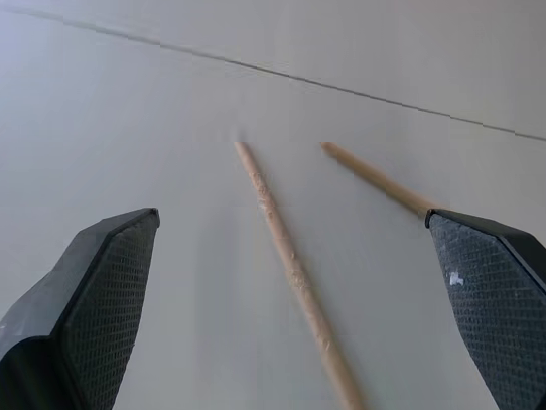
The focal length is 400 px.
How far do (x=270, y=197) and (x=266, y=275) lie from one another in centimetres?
3.5

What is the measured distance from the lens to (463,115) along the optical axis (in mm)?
208

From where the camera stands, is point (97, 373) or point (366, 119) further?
point (366, 119)

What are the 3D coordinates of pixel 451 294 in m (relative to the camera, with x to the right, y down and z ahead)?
(0.041, 0.021, 0.095)

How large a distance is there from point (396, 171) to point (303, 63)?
0.248 ft

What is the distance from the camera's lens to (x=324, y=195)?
181mm

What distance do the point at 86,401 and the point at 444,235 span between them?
0.265ft

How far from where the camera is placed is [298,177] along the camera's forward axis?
0.184 m

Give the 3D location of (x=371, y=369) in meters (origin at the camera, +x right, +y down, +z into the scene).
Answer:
(0.035, 0.060, 0.147)

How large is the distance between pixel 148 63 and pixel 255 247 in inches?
4.48

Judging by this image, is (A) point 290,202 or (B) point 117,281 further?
(A) point 290,202

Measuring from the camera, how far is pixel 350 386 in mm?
146

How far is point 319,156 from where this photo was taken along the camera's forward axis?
0.190m

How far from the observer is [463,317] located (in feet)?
0.291

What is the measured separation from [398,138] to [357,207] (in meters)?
0.045

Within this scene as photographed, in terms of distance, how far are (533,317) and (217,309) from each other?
0.360 ft

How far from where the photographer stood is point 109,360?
0.070 meters

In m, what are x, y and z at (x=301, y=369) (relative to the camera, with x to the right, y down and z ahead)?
(0.010, 0.060, 0.148)

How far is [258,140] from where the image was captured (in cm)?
19.1

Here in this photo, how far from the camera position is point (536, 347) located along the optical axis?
6.6 cm
